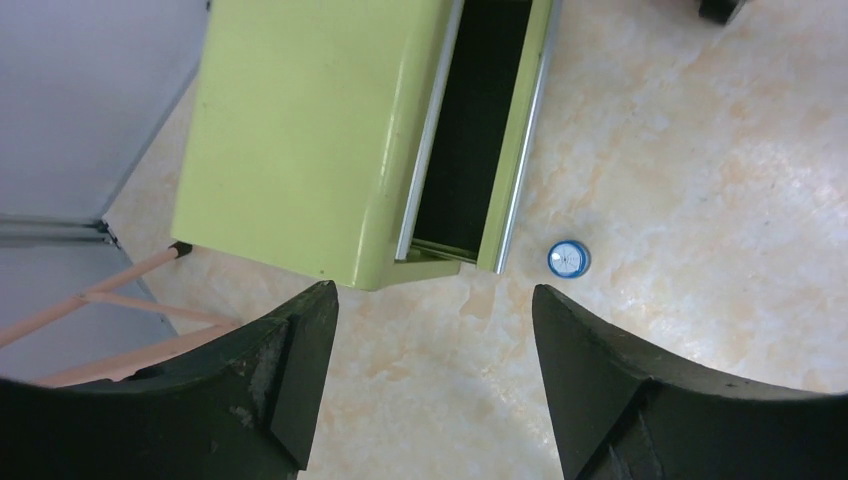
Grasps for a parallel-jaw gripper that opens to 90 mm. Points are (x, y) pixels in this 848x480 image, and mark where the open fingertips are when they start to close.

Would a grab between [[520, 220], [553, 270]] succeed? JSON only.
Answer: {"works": false, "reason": "finger_hits_object"}

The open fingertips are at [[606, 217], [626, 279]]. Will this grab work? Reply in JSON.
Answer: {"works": false, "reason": "misses"}

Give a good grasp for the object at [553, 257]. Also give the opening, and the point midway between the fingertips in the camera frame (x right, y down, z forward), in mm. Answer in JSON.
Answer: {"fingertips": [[561, 228], [578, 290]], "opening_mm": 50, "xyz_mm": [111, 15, 344]}

